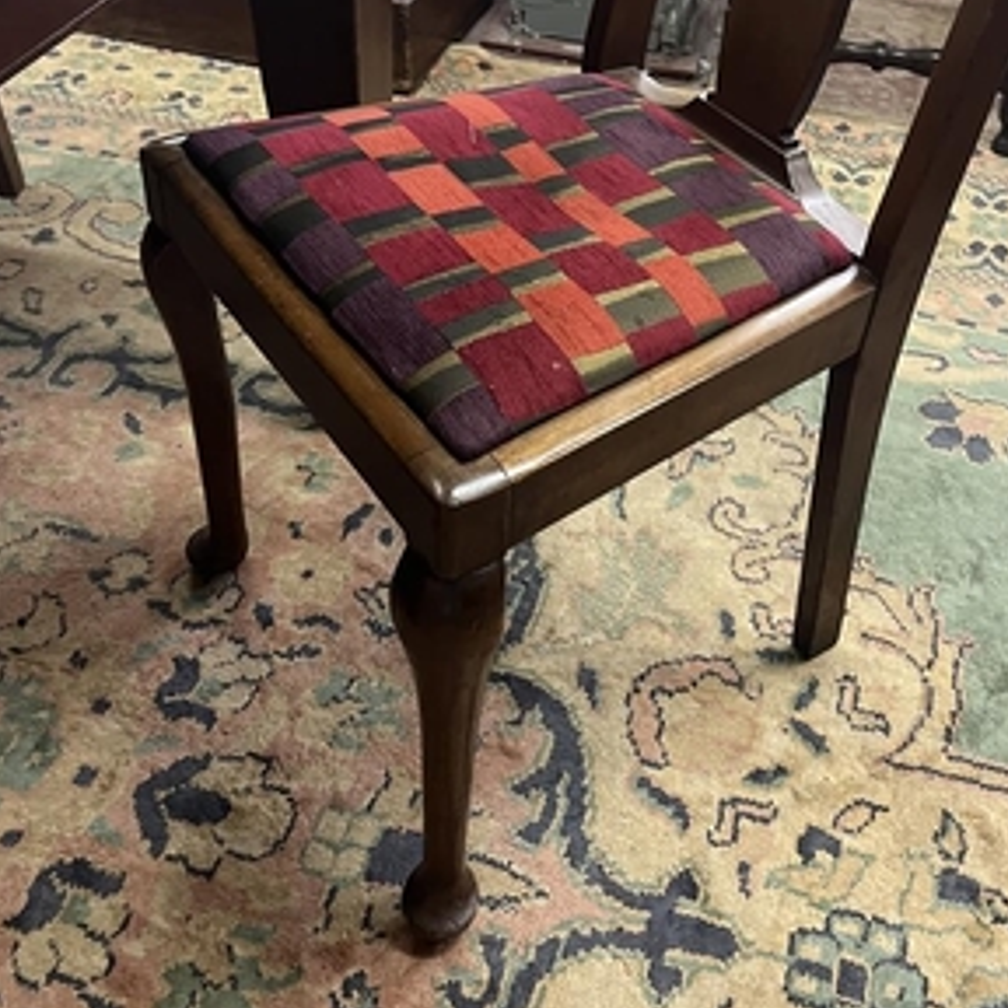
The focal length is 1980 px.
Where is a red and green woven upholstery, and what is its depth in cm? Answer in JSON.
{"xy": [516, 239], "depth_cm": 173.0}
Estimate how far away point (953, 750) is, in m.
2.050
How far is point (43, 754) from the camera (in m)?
1.983
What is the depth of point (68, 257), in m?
2.718
